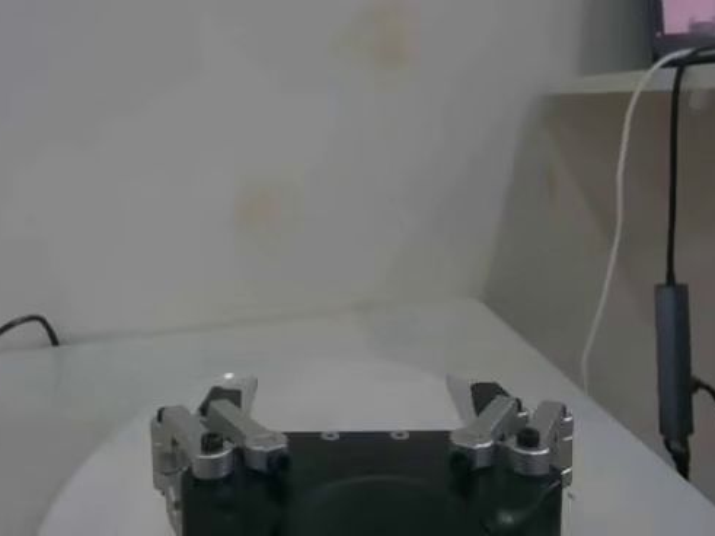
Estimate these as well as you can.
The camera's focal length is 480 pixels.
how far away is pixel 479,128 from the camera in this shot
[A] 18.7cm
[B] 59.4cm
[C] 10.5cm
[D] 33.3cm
B

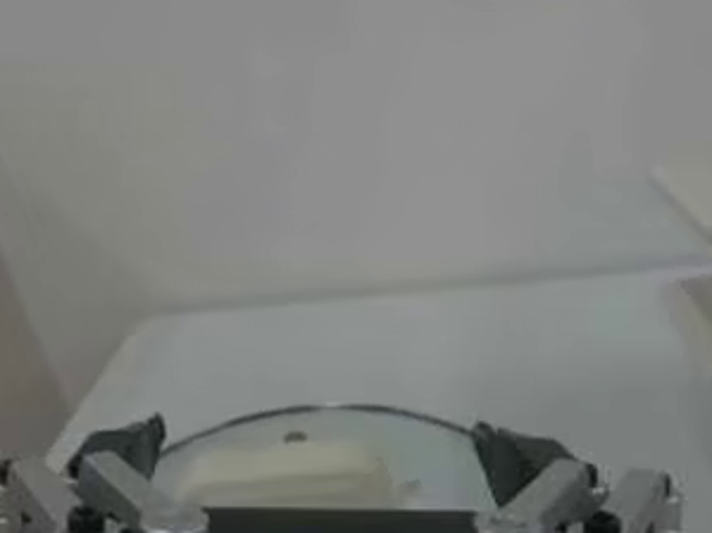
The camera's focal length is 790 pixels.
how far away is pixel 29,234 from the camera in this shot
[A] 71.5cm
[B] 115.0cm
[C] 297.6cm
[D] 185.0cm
A

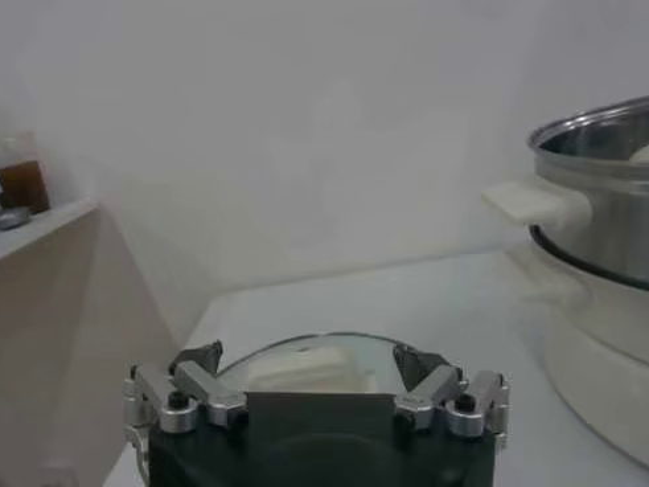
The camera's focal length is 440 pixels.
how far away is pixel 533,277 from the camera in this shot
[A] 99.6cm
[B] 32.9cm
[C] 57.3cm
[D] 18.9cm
B

